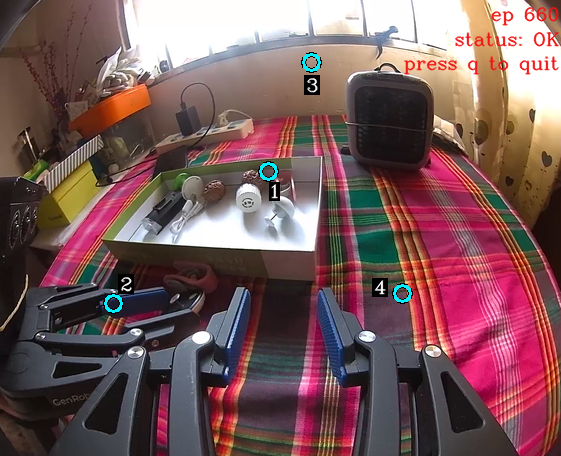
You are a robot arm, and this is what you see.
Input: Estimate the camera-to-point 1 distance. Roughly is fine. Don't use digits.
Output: Eleven inches
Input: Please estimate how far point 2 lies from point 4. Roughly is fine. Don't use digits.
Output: Nine inches
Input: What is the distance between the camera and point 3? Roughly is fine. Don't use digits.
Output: Eighteen inches
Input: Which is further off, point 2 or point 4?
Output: Point 4
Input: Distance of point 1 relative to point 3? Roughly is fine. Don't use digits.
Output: Sixteen inches
